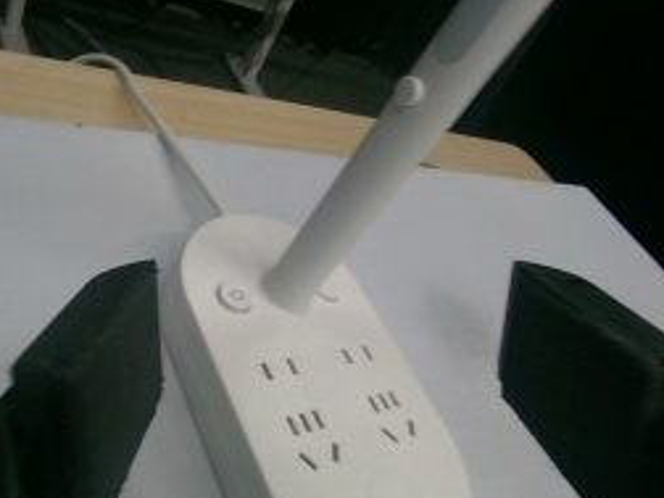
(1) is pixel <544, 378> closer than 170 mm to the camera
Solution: yep
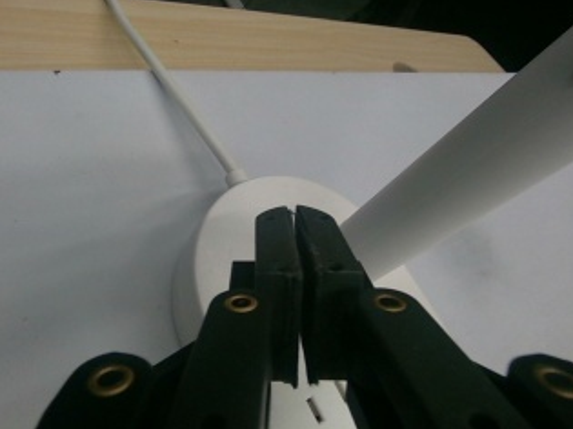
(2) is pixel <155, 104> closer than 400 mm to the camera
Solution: yep
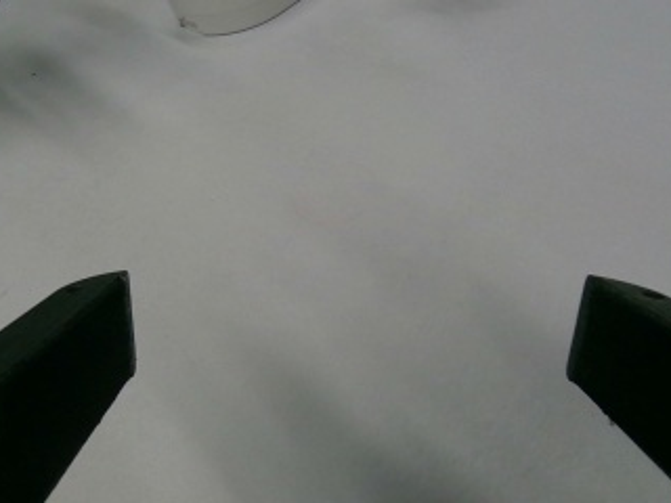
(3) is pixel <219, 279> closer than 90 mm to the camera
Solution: nope
